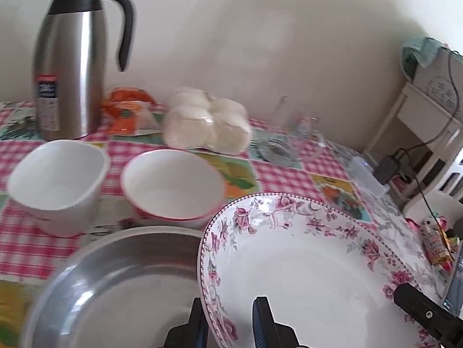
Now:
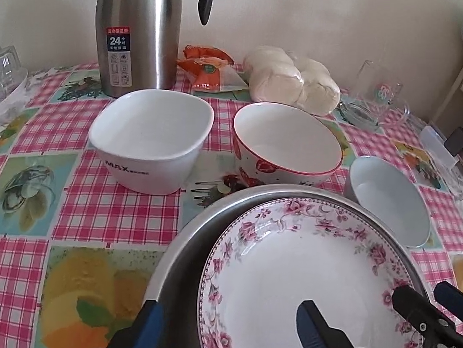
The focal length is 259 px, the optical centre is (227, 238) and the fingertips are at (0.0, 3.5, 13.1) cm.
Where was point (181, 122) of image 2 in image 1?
[78, 174]
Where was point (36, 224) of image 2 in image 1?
out of view
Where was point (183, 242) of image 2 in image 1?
[54, 281]
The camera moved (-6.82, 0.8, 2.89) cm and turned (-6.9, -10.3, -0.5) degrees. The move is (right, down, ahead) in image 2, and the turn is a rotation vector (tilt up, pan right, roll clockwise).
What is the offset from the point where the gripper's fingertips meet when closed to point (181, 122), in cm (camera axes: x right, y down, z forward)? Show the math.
Same point in image 1: (78, 174)
Lens distortion: too large to triangulate
Estimated depth ≈ 25.4 cm
Right of the camera ≈ -5.0 cm
Down from the camera ≈ -12.4 cm
From the fingertips = (right, down, depth) − fingertips = (-5.0, -12.4, 25.4) − (0.0, 3.5, 13.1) = (-5.0, -15.9, 12.3) cm
Is that point where the fingertips would close? no
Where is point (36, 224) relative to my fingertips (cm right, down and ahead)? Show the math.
Same point in image 1: out of view, so can't triangulate
Estimated depth ≈ 20.5 cm
Right of the camera ≈ -18.9 cm
Down from the camera ≈ -1.4 cm
From the fingertips = (right, down, depth) − fingertips = (-18.9, -1.4, 20.5) − (0.0, 3.5, 13.1) = (-18.9, -4.9, 7.4) cm
Is that point where the fingertips would close? no
